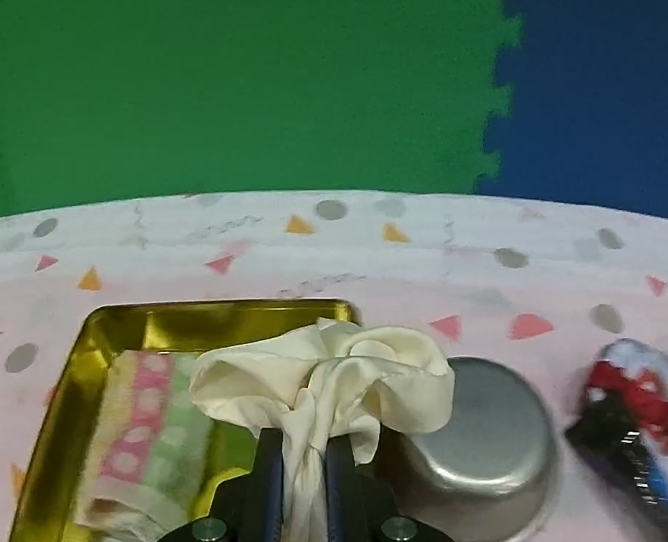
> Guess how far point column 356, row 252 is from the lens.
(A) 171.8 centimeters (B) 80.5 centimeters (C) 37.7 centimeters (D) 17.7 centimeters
(C)
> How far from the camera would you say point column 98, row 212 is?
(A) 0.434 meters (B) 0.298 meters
(A)
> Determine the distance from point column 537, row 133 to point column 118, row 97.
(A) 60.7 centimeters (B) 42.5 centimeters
(B)
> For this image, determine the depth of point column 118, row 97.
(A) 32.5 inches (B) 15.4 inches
(B)
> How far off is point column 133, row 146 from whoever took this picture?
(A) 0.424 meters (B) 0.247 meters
(A)
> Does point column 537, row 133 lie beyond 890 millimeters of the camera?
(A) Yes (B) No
(B)
